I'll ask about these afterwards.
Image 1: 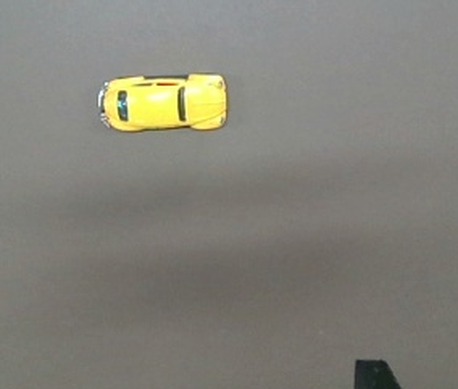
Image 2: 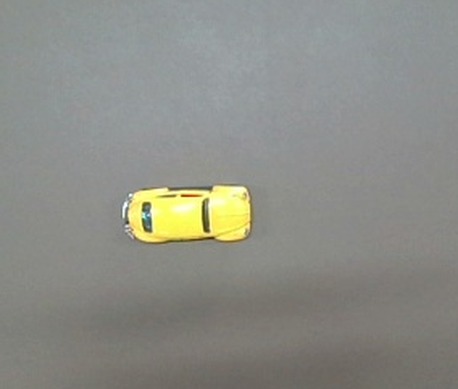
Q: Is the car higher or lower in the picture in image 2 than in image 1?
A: lower
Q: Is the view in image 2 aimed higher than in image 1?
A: yes
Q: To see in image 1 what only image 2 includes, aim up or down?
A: up
